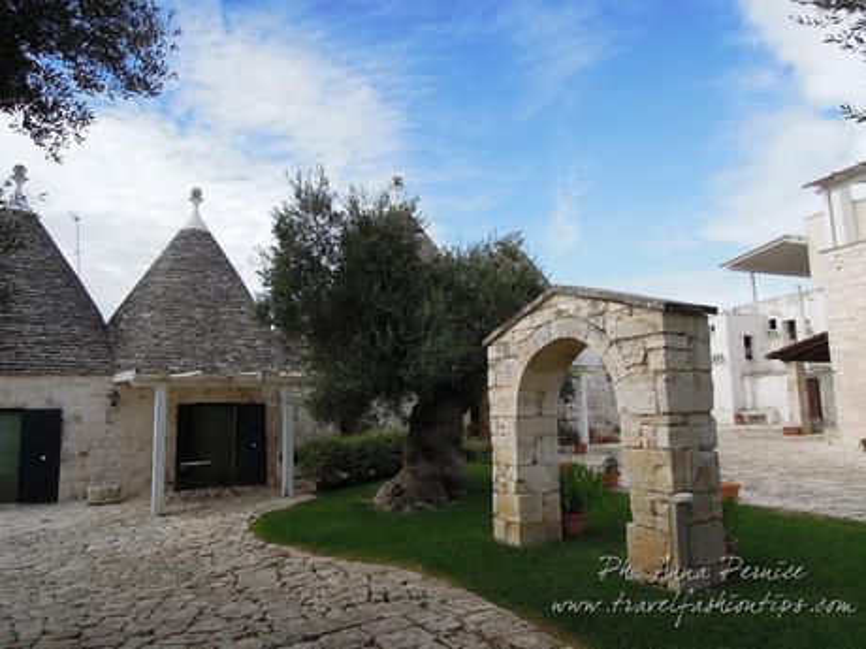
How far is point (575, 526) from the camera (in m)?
7.883
